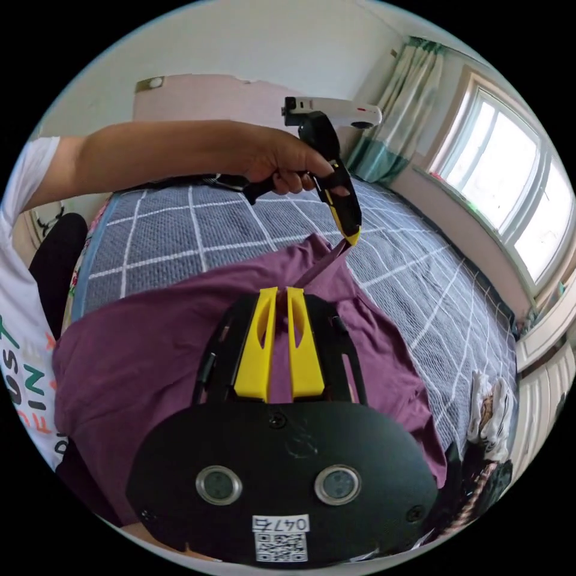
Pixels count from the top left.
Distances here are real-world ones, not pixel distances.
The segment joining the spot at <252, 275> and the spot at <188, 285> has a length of 11.5 cm.
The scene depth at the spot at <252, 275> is 29.9 cm.
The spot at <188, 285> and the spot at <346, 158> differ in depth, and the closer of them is the spot at <188, 285>.
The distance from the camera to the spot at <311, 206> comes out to 59.0 cm.
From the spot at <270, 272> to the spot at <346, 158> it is 193.8 cm.
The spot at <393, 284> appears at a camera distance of 46.3 cm.
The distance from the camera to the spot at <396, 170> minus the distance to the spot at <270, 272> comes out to 95.9 cm.
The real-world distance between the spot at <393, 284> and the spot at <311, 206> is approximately 40.4 cm.
